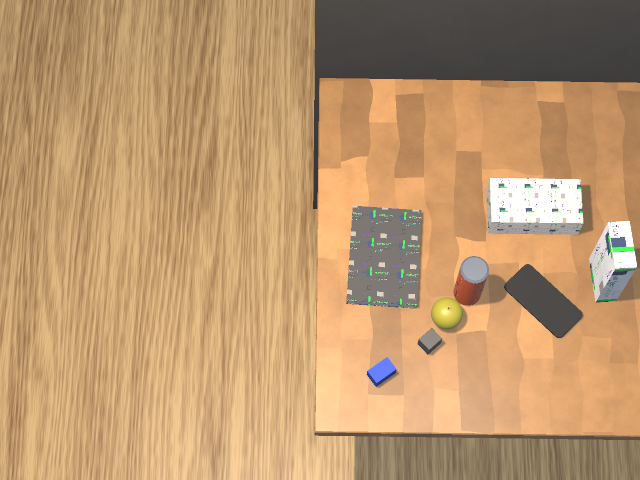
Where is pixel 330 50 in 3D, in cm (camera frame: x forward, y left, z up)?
(272.4, -2.1, 37.3)

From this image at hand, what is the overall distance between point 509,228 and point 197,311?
0.971m

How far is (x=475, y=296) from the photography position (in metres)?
2.600

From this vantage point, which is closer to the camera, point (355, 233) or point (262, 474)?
point (355, 233)

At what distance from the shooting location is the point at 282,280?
339.1cm

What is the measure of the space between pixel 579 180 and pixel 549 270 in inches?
7.25

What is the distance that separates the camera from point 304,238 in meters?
3.432

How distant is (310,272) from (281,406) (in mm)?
345

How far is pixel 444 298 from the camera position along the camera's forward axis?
2606 millimetres

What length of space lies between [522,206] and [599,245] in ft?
0.553

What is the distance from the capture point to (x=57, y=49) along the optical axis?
11.890ft

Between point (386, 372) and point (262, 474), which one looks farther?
point (262, 474)

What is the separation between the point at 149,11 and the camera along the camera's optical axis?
12.037ft

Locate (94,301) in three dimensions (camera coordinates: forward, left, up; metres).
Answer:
(3.367, 0.548, -0.149)

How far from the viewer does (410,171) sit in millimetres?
2753

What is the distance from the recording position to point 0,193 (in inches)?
136.64

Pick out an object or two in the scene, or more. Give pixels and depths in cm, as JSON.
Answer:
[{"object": "phone", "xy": [543, 301], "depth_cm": 264.5}]
